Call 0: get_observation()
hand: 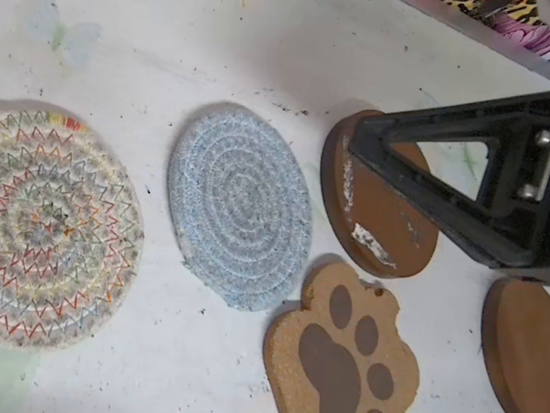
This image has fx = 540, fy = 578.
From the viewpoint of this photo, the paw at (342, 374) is 35.2 cm away.
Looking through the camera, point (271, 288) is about 32.6 cm away.
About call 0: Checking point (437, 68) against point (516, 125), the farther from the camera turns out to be point (437, 68).
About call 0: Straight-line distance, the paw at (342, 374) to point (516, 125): 16.4 cm.
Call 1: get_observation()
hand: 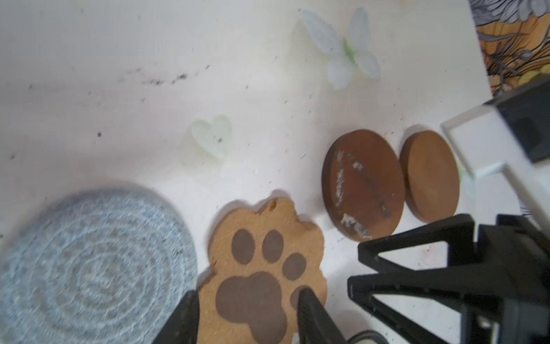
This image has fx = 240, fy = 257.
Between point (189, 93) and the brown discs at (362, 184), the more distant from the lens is the brown discs at (362, 184).
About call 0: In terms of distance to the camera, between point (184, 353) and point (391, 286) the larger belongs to point (391, 286).
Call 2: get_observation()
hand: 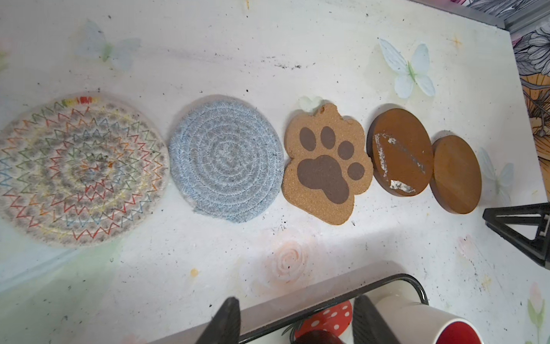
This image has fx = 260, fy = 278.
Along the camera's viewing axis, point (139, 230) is 21.7 cm out.
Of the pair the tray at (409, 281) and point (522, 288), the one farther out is point (522, 288).
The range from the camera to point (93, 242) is 19.8 cm.
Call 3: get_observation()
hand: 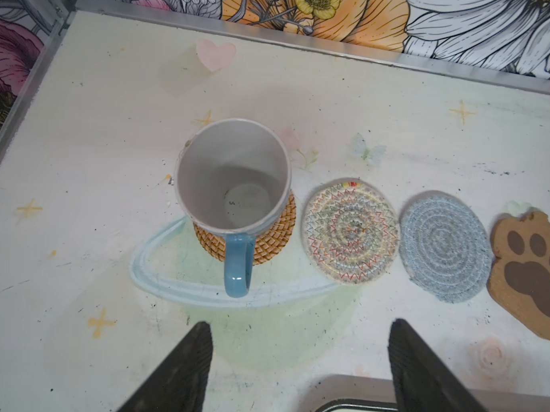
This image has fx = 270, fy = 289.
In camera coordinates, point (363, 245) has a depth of 28.4 cm.
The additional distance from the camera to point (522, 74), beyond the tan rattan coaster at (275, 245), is 7.3 cm.
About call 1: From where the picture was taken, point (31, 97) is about 12.5 cm away.
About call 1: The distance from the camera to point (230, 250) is 17.5 cm.
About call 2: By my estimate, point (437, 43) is 39.9 cm from the camera.
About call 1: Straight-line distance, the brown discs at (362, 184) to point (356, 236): 4.7 cm.
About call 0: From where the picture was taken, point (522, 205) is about 24.9 cm away.
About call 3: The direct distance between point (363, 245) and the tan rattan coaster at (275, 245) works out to 9.5 cm.
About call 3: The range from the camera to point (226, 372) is 26.6 cm.
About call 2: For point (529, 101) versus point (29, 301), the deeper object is point (529, 101).
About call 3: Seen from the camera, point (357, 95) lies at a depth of 33.5 cm.
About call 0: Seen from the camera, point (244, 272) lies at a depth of 31.2 cm.
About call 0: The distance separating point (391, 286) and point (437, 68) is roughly 19.9 cm.
